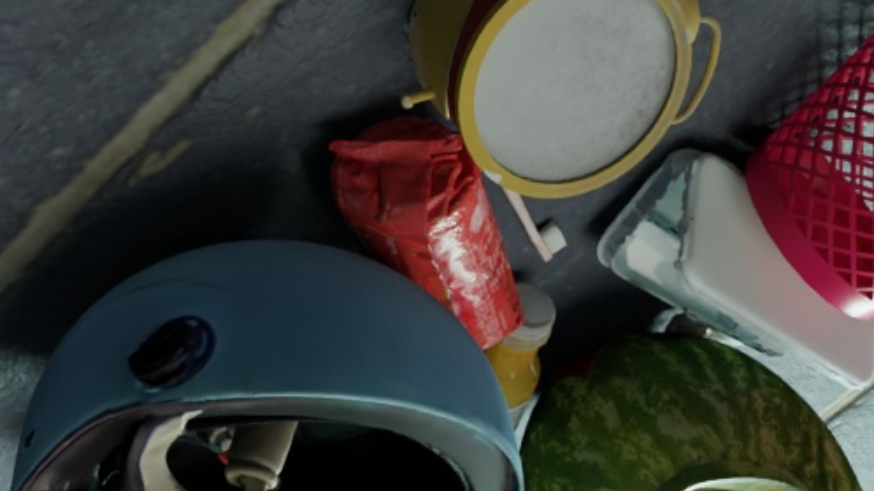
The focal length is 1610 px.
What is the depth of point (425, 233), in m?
0.818
